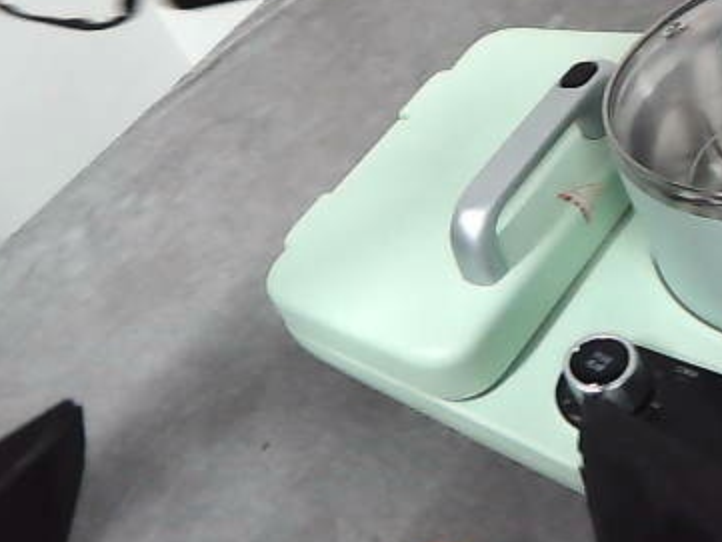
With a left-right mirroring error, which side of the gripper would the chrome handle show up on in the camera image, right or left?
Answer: Left.
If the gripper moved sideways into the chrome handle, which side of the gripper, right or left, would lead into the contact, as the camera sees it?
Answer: Right.
